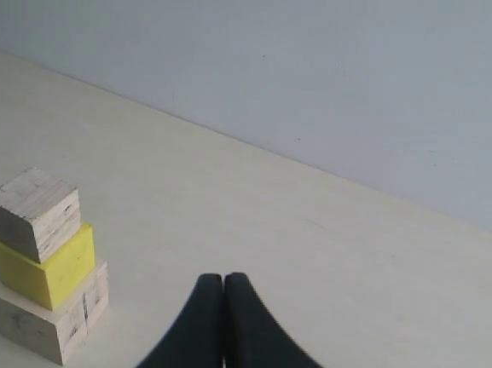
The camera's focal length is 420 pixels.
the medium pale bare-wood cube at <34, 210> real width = 7.2 cm
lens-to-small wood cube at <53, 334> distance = 39.0 cm
